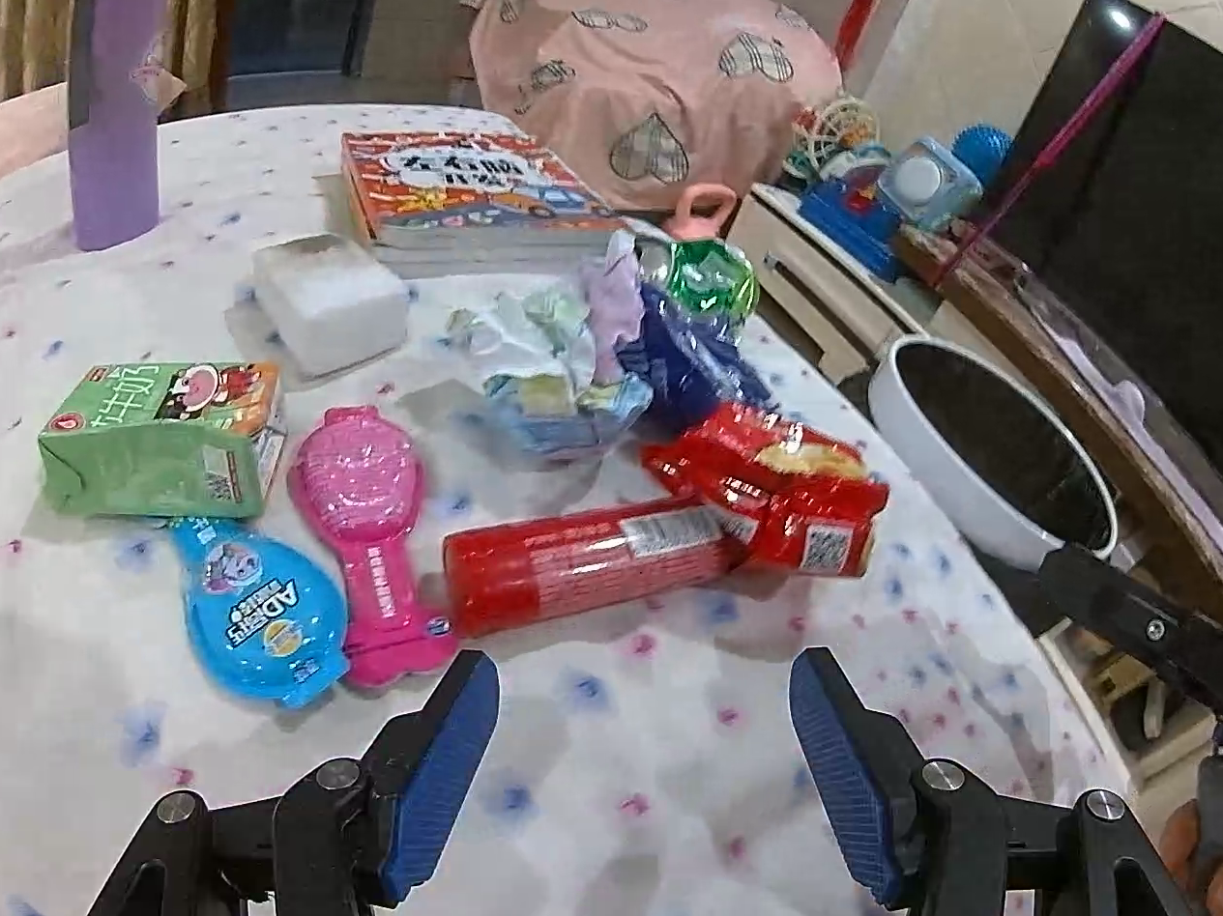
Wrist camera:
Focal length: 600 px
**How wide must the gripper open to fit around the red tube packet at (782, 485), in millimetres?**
82 millimetres

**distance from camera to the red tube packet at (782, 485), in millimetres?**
189 millimetres

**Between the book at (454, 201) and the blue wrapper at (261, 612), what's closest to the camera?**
the blue wrapper

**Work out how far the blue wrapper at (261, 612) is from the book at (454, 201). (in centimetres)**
25.9 centimetres

